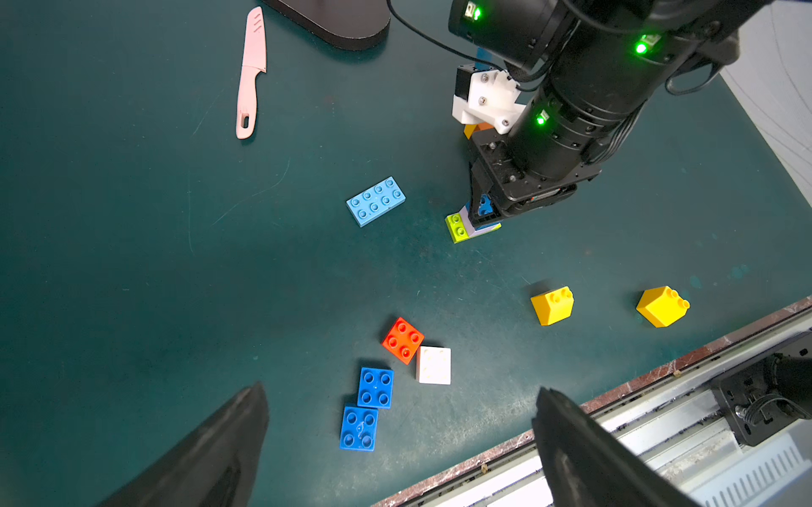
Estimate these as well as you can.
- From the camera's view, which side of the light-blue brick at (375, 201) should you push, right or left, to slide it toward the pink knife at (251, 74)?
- Right.
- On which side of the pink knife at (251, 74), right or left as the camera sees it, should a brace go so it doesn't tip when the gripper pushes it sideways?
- Left.
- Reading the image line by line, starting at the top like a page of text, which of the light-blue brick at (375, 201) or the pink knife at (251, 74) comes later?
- The light-blue brick.
